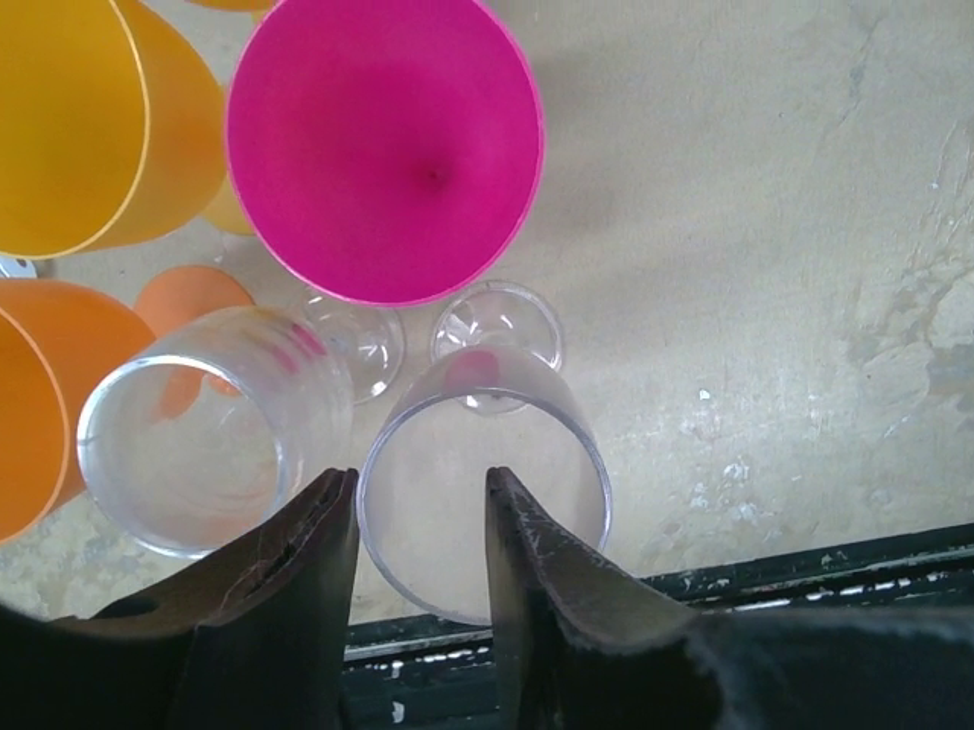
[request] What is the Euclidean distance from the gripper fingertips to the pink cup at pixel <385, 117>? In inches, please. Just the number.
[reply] 5.9
